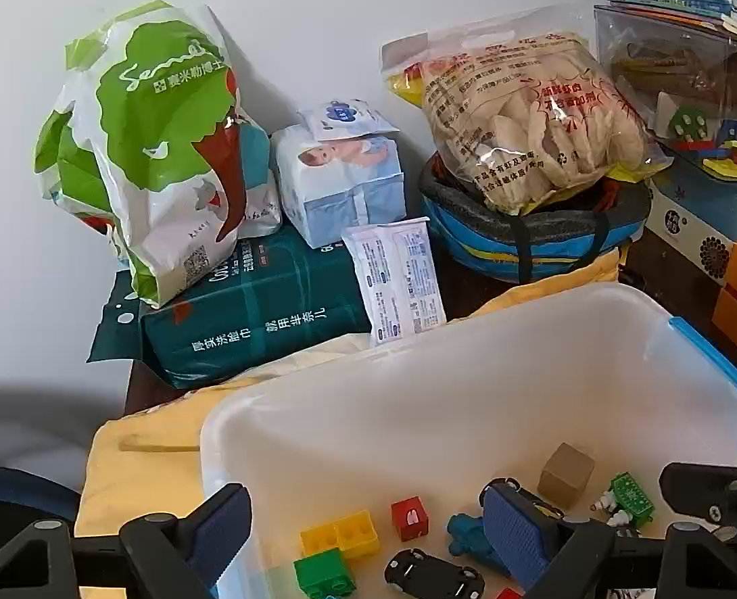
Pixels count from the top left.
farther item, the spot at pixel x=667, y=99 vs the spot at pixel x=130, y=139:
the spot at pixel x=667, y=99
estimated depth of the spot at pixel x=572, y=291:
28.2 cm
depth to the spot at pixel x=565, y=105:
43.2 cm
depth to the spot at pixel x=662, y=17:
40.5 cm
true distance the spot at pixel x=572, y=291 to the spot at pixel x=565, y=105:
24.6 cm
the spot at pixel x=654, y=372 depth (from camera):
26.4 cm
